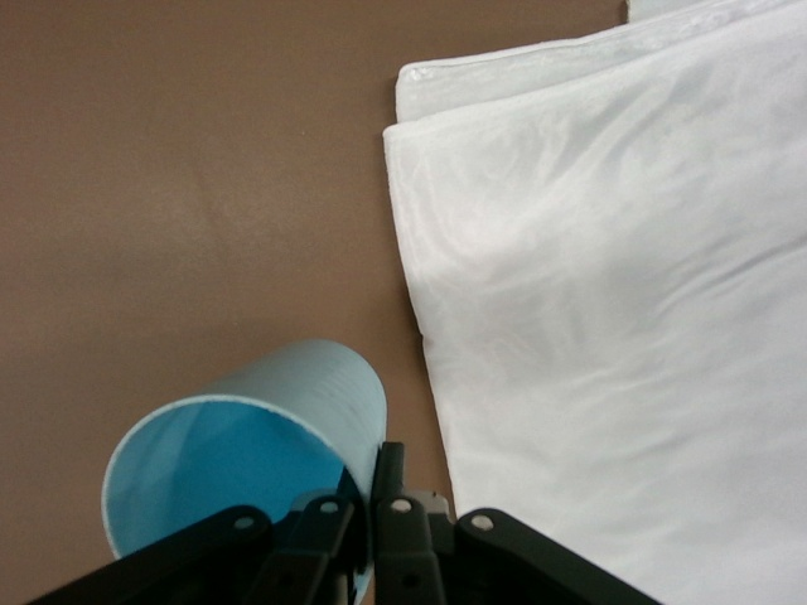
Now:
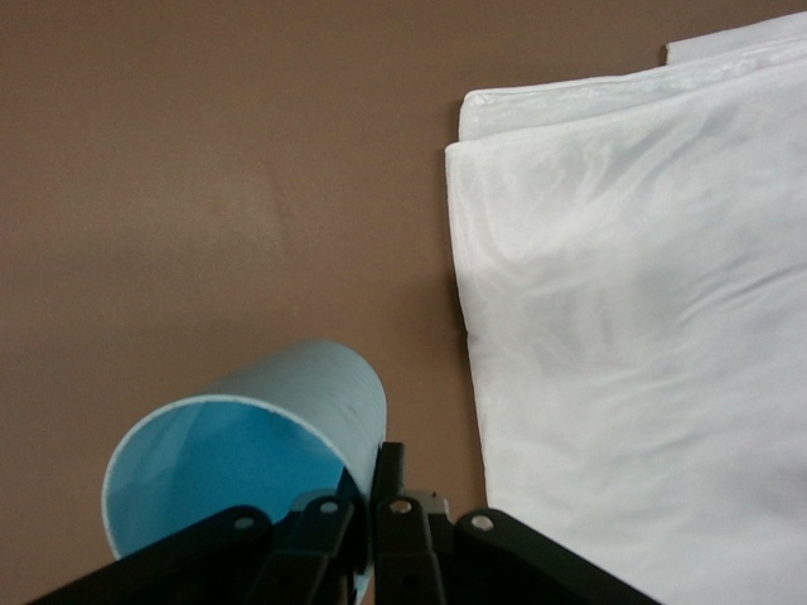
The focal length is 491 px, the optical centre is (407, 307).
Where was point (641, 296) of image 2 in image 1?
[612, 287]
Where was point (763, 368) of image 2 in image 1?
[753, 361]
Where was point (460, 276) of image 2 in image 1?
[410, 275]
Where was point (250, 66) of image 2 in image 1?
[162, 51]
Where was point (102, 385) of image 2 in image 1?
[37, 409]
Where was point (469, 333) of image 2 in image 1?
[424, 337]
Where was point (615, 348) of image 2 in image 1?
[587, 346]
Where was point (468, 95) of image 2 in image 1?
[402, 69]
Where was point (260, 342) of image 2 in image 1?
[200, 356]
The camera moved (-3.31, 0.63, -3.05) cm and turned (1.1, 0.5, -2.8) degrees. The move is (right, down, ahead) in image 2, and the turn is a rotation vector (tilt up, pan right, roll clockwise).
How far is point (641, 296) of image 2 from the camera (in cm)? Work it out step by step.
In image 1: (612, 287)
Lens distortion: small
Corrected for the turn = (612, 287) rotated by (-1.1, -0.5, 2.8) degrees = (607, 306)
Parallax in x = 607 - 641 = -34 px
Pixels from centre = 607 - 407 = 200 px
Depth = (focal length × move right - pixels from centre × move ahead) / parallax = (491 × (-3.31) - 200 × (-3.05)) / (-34) = (-1625.21 - (-610)) / (-34) = -1015.21 / (-34) = 29.9 cm
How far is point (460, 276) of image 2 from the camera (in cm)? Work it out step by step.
In image 1: (410, 275)
Lens distortion: small
Corrected for the turn = (410, 275) rotated by (-1.1, -0.5, 2.8) degrees = (407, 285)
Parallax in x = 407 - 460 = -53 px
Pixels from centre = 407 - 407 = 0 px
Depth = (focal length × move right - pixels from centre × move ahead) / parallax = (491 × (-3.31) - 0 × (-3.05)) / (-53) = (-1625.21 - 0) / (-53) = -1625.21 / (-53) = 30.7 cm
